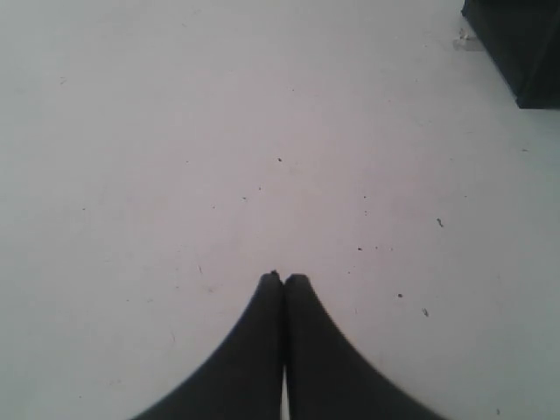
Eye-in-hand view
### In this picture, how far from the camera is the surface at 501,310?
about 26.6 cm

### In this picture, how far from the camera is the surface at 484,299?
about 27.2 cm

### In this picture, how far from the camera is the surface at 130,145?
about 38.6 cm

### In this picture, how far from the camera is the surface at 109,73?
about 47.0 cm

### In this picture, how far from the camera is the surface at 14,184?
about 35.0 cm

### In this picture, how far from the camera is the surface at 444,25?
about 53.3 cm

